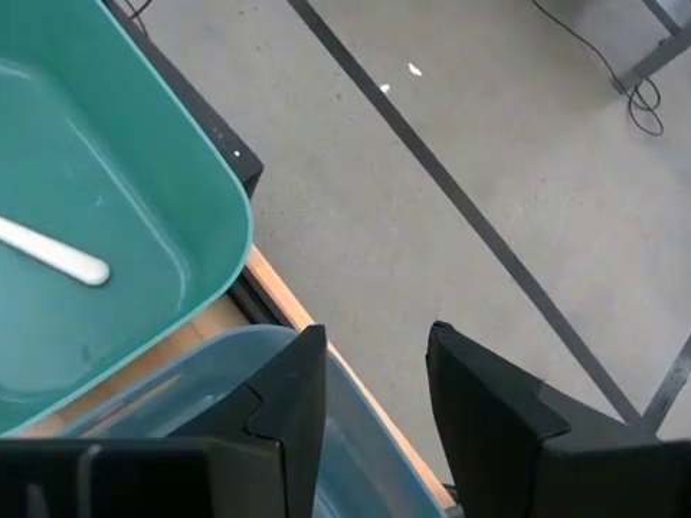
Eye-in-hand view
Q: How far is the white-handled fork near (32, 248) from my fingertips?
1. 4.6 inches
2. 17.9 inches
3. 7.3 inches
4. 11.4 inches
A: 4
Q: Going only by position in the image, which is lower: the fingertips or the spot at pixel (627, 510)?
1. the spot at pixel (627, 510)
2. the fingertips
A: 1
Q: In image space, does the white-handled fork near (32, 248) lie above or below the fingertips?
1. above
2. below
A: 1
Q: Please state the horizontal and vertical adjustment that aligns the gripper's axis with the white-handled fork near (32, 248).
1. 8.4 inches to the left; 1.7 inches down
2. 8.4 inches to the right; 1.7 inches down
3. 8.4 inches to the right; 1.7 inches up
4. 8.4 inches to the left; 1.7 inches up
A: 1
